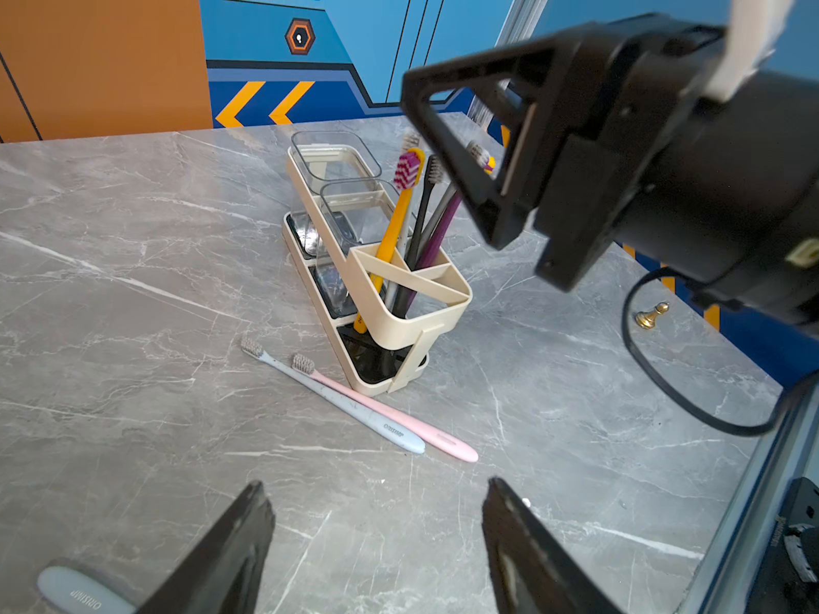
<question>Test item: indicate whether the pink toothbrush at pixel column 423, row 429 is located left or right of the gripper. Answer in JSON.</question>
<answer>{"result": "right"}</answer>
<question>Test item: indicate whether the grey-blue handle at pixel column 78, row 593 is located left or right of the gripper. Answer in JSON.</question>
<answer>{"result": "left"}</answer>
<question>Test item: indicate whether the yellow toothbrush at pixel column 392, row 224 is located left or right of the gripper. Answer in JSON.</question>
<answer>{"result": "right"}</answer>
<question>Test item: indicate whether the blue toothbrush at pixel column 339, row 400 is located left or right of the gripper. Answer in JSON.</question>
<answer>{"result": "left"}</answer>
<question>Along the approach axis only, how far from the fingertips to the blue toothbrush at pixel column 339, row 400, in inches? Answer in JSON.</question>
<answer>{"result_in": 6.8}</answer>
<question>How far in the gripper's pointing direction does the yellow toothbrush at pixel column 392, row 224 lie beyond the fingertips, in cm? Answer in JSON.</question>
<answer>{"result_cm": 19.1}</answer>
